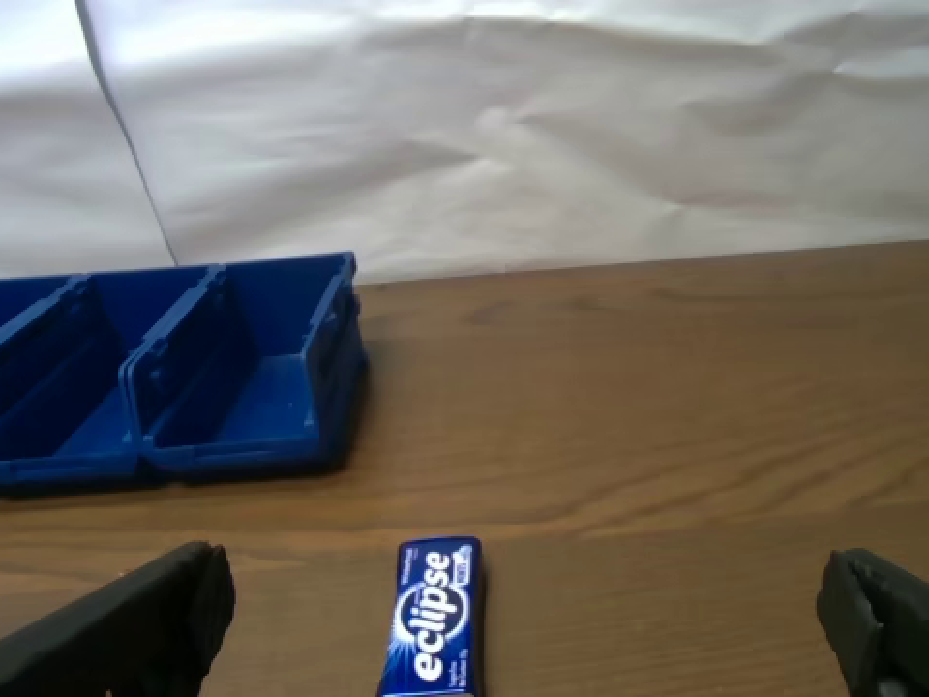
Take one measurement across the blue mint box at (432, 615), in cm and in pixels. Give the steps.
Real span ≈ 3.5 cm
Opposite edges: (393, 615), (480, 617)
Apparent span = √((480 − 393)² + (617 − 615)²) = 87 px
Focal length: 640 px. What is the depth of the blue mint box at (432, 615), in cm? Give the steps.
Distance from the camera = focal length × real span ÷ apparent span = 640 × 3.5 ÷ 87 = 25.7 cm
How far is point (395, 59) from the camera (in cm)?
51.3
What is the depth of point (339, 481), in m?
0.373
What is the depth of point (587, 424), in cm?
40.6
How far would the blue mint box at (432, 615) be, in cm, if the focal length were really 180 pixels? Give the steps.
Distance from the camera = focal length × real span ÷ apparent span = 180 × 3.5 ÷ 87 = 7.2 cm
